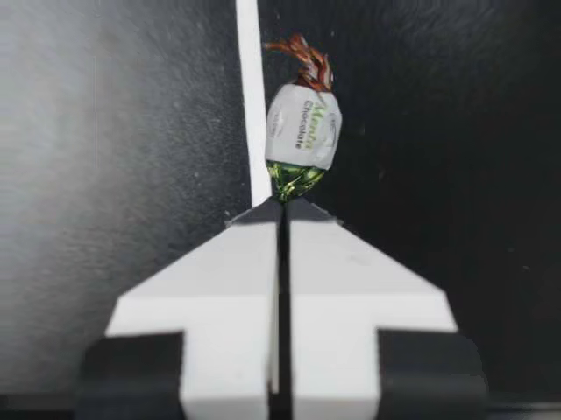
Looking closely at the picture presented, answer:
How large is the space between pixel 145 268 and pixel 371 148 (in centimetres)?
11.7

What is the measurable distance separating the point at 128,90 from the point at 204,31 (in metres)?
0.043

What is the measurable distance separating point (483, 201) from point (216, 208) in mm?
121

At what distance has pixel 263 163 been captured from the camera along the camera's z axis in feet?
0.827

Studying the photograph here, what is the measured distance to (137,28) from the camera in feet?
0.805

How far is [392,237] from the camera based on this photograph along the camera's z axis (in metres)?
0.256

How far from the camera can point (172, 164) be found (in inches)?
9.95

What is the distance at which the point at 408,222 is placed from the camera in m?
0.255

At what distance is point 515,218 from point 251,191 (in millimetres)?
121

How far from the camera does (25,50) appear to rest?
248 millimetres

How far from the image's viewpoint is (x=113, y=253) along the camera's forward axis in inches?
10.17

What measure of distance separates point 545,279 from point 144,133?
0.638 feet

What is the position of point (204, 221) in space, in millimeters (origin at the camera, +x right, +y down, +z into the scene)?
(-33, 2, 256)

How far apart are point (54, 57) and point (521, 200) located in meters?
0.219

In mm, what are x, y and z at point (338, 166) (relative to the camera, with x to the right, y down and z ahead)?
(27, -23, 252)

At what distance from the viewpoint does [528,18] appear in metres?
0.241

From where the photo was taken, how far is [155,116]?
0.250 meters

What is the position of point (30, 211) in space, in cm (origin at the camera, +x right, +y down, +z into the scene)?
(-11.5, -0.3, 25.8)
